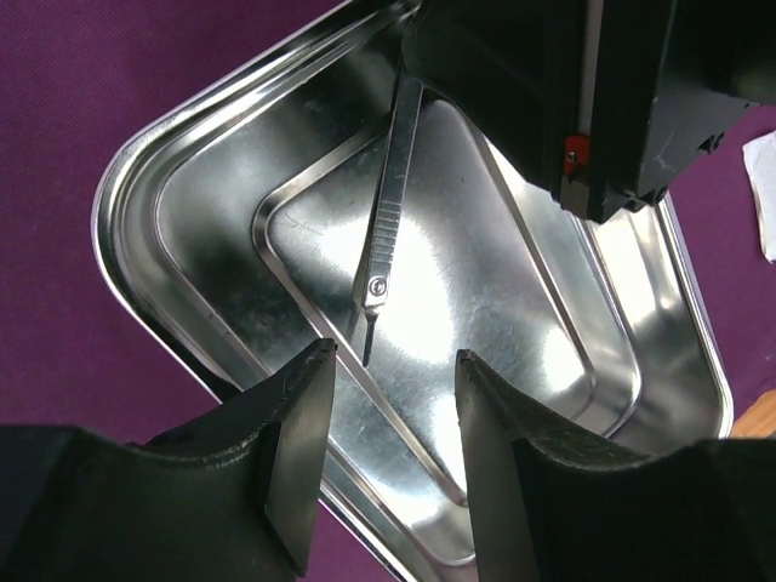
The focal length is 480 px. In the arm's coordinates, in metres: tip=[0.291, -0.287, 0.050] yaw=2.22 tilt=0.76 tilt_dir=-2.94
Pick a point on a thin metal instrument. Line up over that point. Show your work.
Thin metal instrument: pixel (372, 278)
Where the gripper would land: (359, 325)
Gap right in the image ≈ -0.001 m
Gap up in the image ≈ 0.021 m
Image right, in the arm's axes = (cos(yaw), sin(yaw)) = (cos(2.22), sin(2.22)) = (-0.605, 0.797)
Image up, in the arm's axes = (-sin(yaw), cos(yaw)) = (-0.797, -0.605)
Move = gap right · image right + gap up · image up = -0.001 · (-0.605, 0.797) + 0.021 · (-0.797, -0.605) = (-0.016, -0.014) m
New position = tip + move = (0.291, -0.287) + (-0.016, -0.014) = (0.275, -0.301) m
Length of the move = √((-0.016)² + (-0.014)²) = 0.021 m
Lined up already (within 0.02 m)? 0.021 ≥ 0.02, so no
